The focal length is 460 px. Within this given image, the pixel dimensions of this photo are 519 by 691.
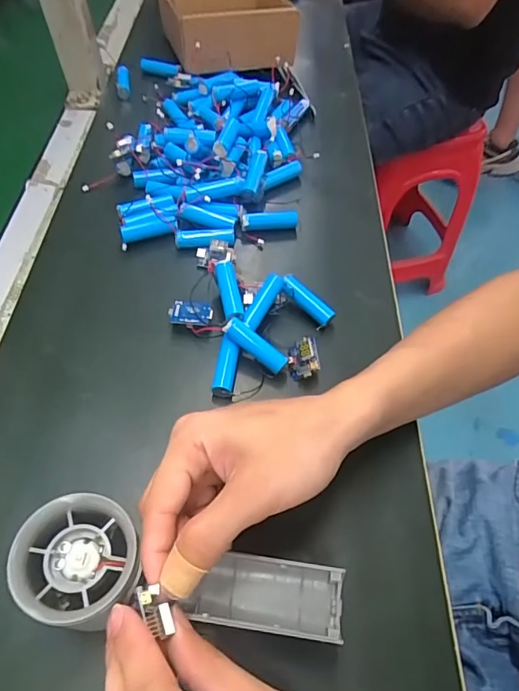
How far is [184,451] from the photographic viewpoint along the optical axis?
21.8 centimetres

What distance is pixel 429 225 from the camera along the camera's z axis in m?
1.532

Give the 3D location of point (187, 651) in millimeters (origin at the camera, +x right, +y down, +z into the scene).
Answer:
(-31, 130, 181)

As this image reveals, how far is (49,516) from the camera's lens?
21.6 cm

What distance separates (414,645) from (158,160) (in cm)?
54.1

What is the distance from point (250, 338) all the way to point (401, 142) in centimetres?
83.3

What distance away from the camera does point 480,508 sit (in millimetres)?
392

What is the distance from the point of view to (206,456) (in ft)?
0.723

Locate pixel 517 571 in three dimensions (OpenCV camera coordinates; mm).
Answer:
(208, 186, 359)

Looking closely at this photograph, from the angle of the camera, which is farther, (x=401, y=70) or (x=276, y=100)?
(x=401, y=70)

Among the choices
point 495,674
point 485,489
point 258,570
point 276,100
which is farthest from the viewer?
point 276,100

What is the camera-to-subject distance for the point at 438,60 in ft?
3.075

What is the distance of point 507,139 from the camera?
4.885ft

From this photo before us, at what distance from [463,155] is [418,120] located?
244 millimetres

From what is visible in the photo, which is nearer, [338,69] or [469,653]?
[469,653]

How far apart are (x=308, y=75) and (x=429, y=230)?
1.069 m

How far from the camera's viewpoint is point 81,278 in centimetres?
43.5

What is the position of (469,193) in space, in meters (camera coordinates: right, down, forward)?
(0.569, -0.401, 1.293)

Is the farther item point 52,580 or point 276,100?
point 276,100

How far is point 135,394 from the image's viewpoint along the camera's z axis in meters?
0.508

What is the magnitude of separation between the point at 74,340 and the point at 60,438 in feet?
0.357

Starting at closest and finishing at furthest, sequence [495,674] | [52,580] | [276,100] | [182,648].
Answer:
[182,648] < [52,580] < [495,674] < [276,100]

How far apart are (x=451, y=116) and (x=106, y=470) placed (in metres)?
0.959
